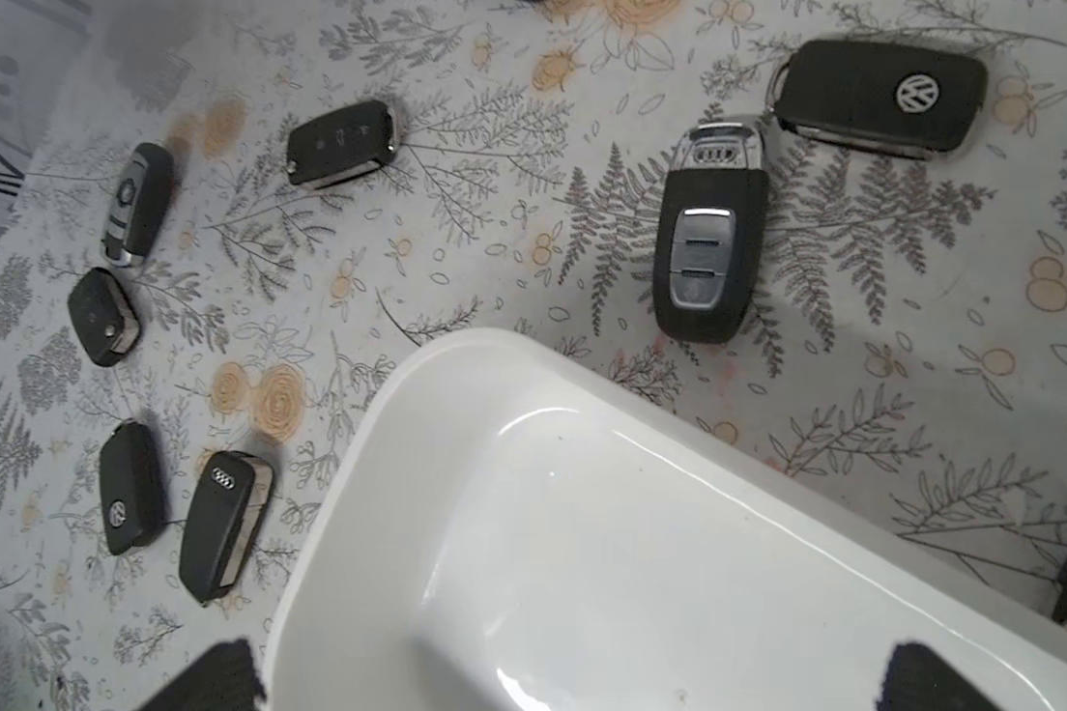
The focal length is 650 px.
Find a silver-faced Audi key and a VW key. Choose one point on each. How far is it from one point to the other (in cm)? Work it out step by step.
Silver-faced Audi key: pixel (706, 252), depth ≈ 23.8 cm
VW key: pixel (881, 96), depth ≈ 22.1 cm
Difference in the image plane ≈ 7.4 cm
Depth difference = 23.8 - 22.1 = 1.7 cm
Distance = √(difference in the image plane² + depth difference²) = √(7.4² + 1.7²) = 7.6 cm
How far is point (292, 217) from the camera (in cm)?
36.3
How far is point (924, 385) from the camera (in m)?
0.212
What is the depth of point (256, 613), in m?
0.315
